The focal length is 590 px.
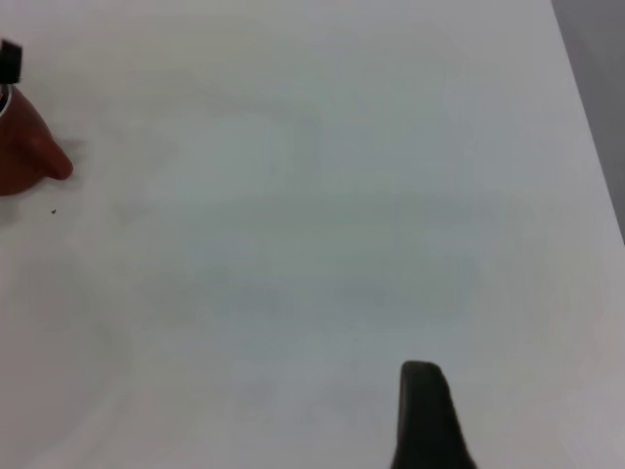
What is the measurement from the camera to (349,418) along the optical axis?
46.0cm

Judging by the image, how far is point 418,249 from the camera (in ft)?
1.755

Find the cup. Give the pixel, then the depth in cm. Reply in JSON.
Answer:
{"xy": [25, 157], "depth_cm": 51.3}

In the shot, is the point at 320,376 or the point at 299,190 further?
the point at 299,190

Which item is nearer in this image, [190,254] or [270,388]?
[270,388]

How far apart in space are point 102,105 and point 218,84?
12.1cm

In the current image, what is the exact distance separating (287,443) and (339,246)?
17.6 centimetres

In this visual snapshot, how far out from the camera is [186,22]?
674 millimetres

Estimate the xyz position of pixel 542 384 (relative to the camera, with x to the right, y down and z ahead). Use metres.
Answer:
(0.186, 0.115, 0.475)

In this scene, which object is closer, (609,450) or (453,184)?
(609,450)

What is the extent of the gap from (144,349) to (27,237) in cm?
15.8

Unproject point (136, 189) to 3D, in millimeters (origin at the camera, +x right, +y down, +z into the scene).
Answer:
(-162, -48, 566)

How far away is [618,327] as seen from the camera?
49.8 centimetres

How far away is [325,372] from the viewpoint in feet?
1.570

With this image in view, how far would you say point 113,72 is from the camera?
0.637 metres

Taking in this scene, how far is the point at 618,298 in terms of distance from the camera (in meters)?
0.511

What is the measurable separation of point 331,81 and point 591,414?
15.68 inches

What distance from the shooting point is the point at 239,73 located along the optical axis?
0.638 m
